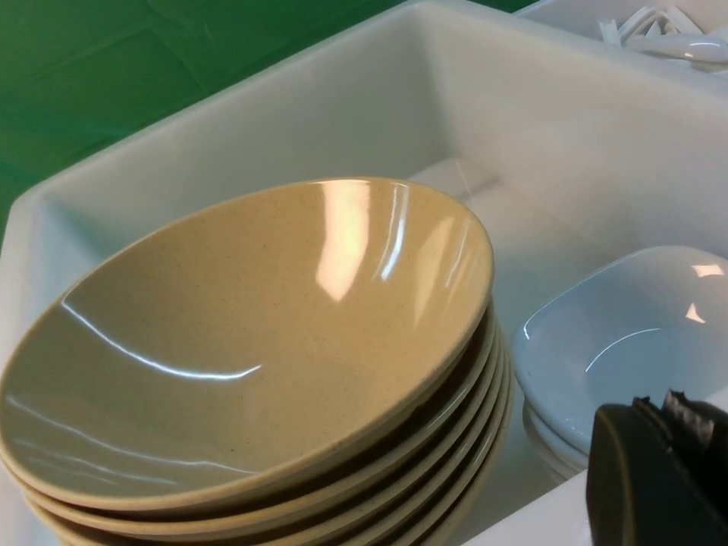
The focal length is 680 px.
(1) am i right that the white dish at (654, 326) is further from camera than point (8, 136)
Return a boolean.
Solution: false
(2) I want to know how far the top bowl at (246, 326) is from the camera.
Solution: 38.4 cm
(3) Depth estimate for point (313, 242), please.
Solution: 38.8 cm
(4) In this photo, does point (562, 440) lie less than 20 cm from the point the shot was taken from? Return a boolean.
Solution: false
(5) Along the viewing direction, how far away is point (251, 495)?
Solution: 21.7 cm
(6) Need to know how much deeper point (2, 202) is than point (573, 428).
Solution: 34.3 cm
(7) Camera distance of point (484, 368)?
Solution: 29.7 cm
